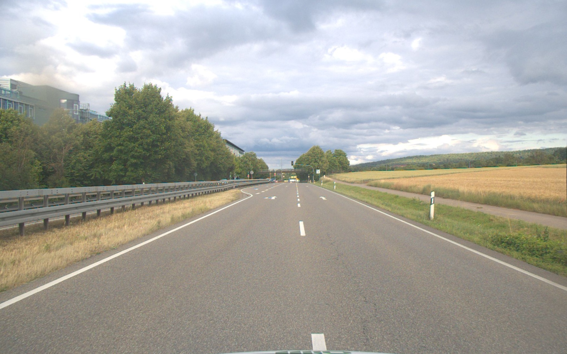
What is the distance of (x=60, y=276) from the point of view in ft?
23.5

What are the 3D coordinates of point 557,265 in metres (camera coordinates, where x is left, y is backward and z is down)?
(-4.60, -8.13, 1.49)

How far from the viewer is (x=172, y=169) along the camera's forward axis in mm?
73644

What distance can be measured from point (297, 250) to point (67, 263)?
4.31m

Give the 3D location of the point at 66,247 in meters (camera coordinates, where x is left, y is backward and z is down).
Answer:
(4.73, -10.16, 1.49)

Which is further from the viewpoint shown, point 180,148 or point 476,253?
point 180,148

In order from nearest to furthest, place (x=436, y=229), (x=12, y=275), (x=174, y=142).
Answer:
(x=12, y=275), (x=436, y=229), (x=174, y=142)

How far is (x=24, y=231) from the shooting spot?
44.0ft

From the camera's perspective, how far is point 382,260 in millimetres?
8712

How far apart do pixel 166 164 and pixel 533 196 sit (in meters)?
55.6

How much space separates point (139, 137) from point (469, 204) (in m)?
39.0

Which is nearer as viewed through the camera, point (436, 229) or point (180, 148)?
point (436, 229)

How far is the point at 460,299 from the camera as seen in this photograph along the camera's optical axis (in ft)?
19.6

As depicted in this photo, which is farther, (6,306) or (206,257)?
(206,257)

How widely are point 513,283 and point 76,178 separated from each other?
6111 centimetres

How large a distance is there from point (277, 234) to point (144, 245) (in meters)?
3.54

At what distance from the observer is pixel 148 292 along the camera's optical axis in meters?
6.19

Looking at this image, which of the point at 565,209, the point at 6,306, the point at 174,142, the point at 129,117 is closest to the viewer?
the point at 6,306

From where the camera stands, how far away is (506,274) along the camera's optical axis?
758 centimetres

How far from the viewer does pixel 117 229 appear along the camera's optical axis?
1335cm

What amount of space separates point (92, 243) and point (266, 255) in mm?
4186

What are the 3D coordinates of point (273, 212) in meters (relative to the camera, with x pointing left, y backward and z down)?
(0.62, -19.93, 1.53)

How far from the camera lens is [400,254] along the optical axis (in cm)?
947
